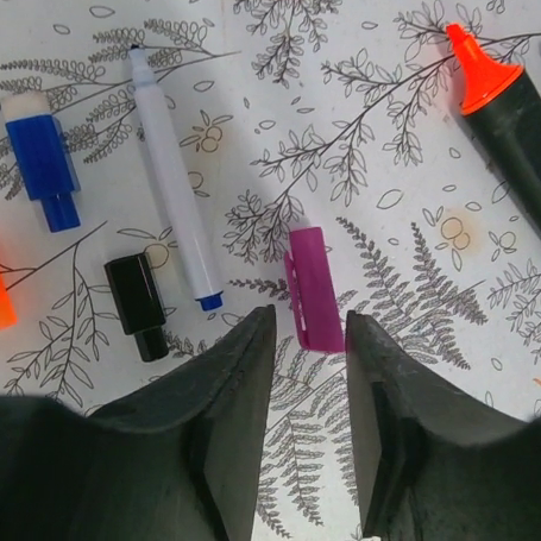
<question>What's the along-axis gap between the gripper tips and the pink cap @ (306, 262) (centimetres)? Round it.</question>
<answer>About 3 centimetres.</answer>
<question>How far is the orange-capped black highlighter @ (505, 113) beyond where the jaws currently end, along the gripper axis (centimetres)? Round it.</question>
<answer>About 7 centimetres.</answer>
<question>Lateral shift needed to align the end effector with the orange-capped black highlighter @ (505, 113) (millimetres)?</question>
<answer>For the orange-capped black highlighter @ (505, 113): 68 millimetres to the right.</answer>
